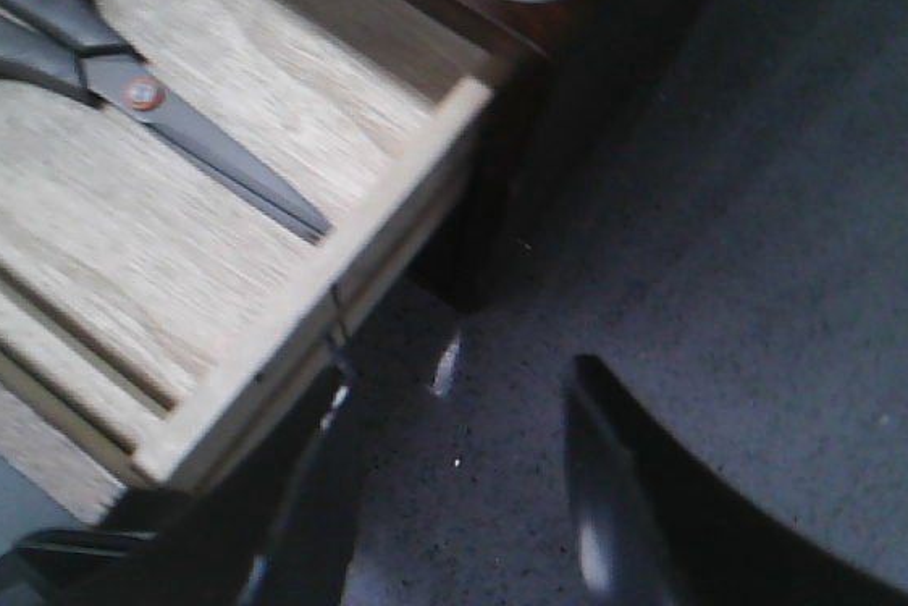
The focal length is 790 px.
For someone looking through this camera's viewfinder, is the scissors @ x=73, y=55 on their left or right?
left
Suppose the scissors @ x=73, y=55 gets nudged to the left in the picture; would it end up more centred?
no
